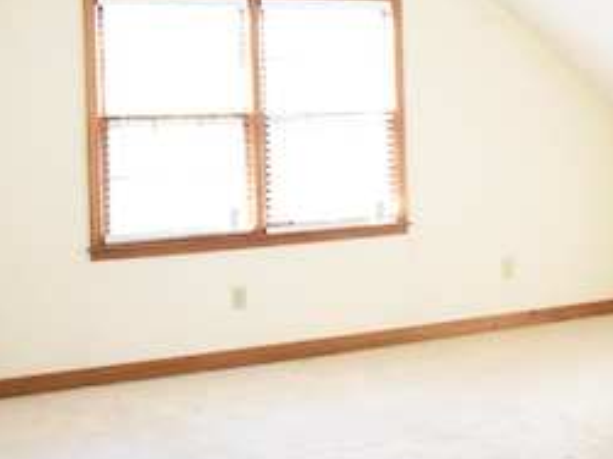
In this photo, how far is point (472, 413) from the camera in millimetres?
4384

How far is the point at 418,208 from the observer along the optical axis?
18.9ft

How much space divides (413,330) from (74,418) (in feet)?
6.32

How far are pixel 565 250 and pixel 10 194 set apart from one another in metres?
3.15

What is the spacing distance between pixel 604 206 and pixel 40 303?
3.30 metres

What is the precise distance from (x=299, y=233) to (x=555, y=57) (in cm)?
193

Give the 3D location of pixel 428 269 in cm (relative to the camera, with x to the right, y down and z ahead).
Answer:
(70, 23, 578)

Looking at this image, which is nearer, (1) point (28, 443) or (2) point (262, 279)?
(1) point (28, 443)

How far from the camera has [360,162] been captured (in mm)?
5669

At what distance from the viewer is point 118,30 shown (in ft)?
17.0

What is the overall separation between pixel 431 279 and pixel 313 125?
1117 millimetres

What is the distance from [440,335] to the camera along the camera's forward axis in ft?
19.0

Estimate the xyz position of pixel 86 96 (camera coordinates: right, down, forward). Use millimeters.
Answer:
(-1067, -664, 5139)

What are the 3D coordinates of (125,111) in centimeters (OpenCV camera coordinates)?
(-89, -60, 522)

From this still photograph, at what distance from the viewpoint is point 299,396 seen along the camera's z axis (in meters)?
4.83

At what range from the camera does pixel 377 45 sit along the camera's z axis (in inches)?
223

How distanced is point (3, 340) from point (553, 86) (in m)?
3.33

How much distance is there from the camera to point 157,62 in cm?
527

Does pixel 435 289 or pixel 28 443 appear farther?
pixel 435 289

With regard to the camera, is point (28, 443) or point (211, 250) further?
point (211, 250)

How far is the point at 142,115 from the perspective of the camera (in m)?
5.24
